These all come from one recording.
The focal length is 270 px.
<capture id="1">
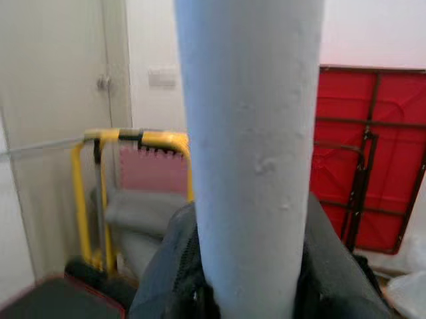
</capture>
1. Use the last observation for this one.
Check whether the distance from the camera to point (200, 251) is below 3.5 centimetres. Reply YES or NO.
NO
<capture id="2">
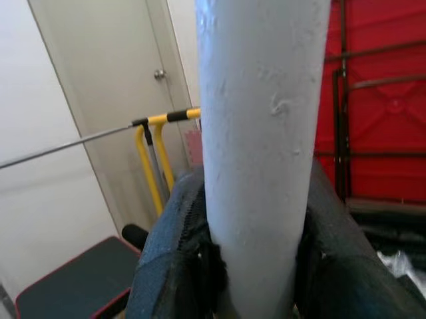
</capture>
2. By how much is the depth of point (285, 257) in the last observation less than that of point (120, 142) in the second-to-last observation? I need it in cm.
102.8 centimetres
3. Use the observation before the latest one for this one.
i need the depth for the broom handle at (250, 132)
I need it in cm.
5.2 centimetres
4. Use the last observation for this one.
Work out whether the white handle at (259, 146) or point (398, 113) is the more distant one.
point (398, 113)
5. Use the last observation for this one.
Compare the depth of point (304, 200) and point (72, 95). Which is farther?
point (72, 95)
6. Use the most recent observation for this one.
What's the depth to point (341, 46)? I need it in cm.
96.3 centimetres
